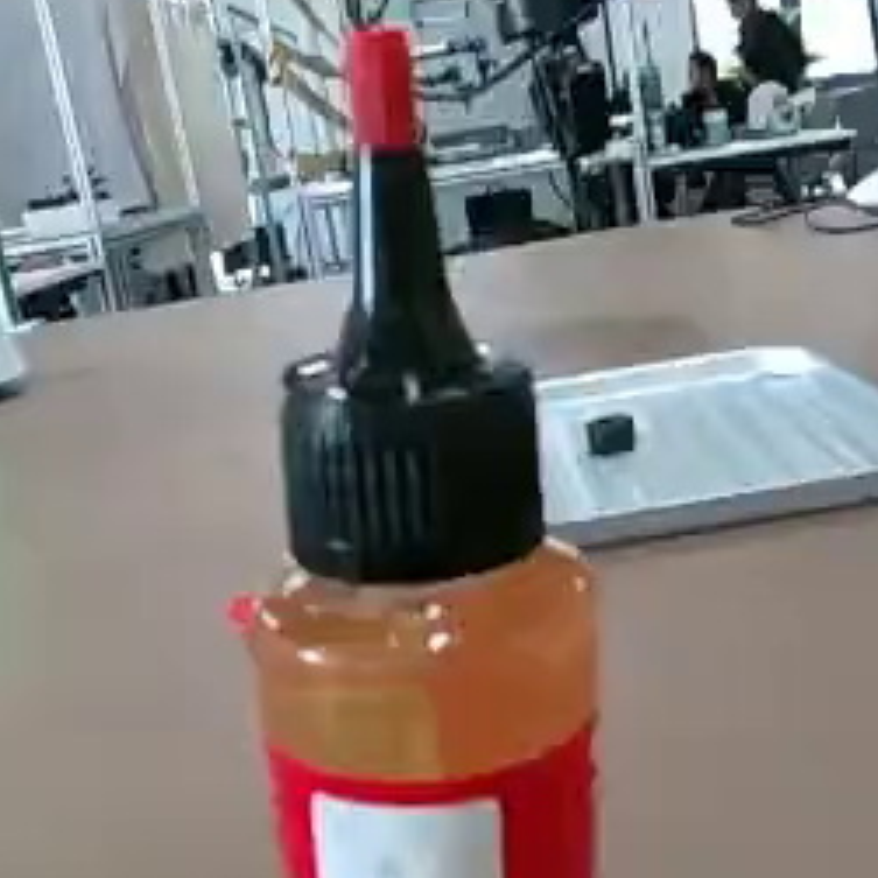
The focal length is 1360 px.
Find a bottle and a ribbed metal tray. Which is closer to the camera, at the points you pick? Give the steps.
Bottle: at (421, 648), depth ≈ 10.9 cm
Ribbed metal tray: at (746, 435), depth ≈ 58.3 cm
Compare the depths: 10.9 < 58.3
Closer to the camera: bottle
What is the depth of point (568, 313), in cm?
105.0
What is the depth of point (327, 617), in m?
0.111
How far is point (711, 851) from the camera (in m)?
0.274
